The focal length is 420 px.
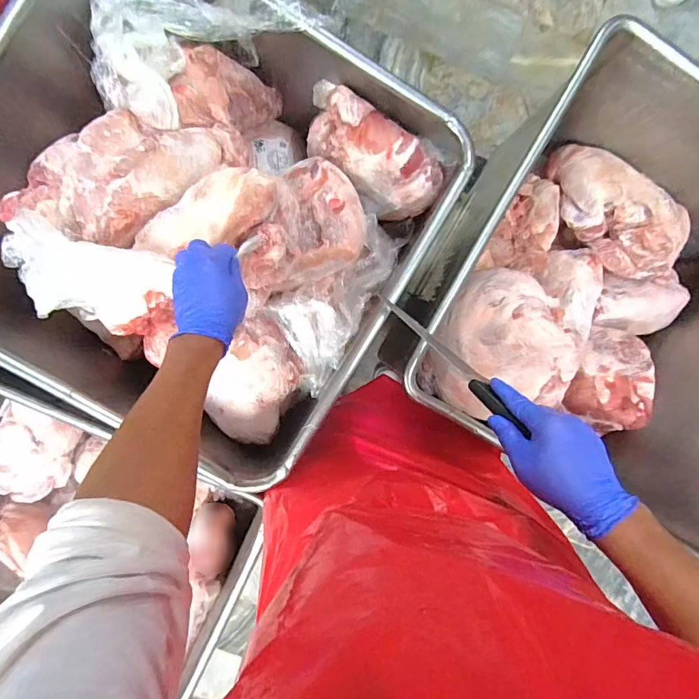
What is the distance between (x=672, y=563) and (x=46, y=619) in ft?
1.47

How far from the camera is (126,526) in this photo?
29.5 cm

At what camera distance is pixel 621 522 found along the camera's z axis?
365 millimetres

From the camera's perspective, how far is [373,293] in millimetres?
811

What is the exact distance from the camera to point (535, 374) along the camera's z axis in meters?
0.76

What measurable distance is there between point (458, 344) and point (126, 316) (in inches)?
21.66

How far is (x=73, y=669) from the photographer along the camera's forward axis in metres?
0.22

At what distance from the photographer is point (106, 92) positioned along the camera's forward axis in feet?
2.22

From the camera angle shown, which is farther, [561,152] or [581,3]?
[581,3]

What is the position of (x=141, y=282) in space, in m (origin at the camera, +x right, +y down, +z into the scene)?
(-0.287, -0.092, 0.582)

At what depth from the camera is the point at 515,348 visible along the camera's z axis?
709 millimetres

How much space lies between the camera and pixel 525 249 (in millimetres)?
847

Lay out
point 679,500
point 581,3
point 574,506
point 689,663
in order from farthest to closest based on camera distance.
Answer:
1. point 581,3
2. point 679,500
3. point 574,506
4. point 689,663

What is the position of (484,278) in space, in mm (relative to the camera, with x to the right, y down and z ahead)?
(241, -127, 757)

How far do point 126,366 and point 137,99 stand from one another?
497mm

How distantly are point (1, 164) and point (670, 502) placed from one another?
134.3cm

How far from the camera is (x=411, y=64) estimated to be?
1209mm

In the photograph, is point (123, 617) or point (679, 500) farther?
point (679, 500)

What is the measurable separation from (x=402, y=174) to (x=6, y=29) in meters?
0.59

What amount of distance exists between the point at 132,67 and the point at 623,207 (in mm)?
902

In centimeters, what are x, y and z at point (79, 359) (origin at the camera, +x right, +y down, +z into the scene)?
(-51.8, 1.9, 81.0)

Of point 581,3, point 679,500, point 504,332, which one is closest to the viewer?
point 504,332

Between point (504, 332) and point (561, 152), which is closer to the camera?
point (504, 332)
